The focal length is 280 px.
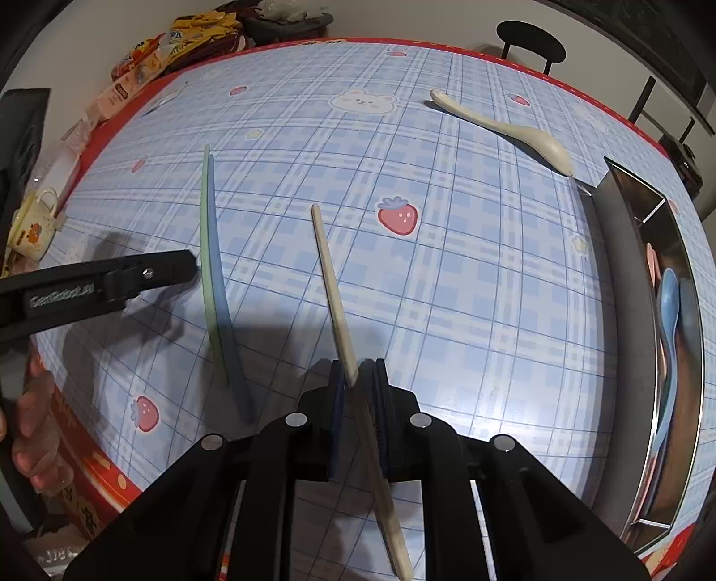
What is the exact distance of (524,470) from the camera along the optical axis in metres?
0.052

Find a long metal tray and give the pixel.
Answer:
(627, 233)

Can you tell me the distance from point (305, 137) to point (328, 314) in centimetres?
15.5

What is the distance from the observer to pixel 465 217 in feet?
0.517

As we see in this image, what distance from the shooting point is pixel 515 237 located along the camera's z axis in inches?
5.92

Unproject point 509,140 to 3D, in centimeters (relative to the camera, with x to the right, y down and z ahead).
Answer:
(13.6, -13.9, 18.6)

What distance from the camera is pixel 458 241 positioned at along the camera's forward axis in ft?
0.498

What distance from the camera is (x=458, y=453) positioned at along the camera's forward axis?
2.45 inches

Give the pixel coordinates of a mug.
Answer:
(33, 223)

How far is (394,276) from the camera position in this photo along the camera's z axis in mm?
147

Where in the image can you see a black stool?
[530, 43]

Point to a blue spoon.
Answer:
(669, 304)

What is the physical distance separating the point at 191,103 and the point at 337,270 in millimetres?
375

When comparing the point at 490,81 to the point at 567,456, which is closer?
the point at 567,456

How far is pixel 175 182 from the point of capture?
0.657 feet

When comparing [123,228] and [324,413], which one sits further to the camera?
[123,228]

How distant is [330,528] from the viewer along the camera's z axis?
0.332 feet

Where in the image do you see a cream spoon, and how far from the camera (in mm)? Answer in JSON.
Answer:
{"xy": [500, 125], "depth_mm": 182}

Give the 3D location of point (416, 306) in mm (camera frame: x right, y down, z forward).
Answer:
(31, 5, 140)

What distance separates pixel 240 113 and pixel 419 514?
37.1 centimetres

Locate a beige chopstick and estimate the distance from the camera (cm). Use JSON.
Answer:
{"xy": [331, 286], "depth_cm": 14.7}

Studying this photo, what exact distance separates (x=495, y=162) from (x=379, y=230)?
0.382 feet

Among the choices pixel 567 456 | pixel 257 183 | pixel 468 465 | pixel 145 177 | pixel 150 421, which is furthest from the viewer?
pixel 145 177
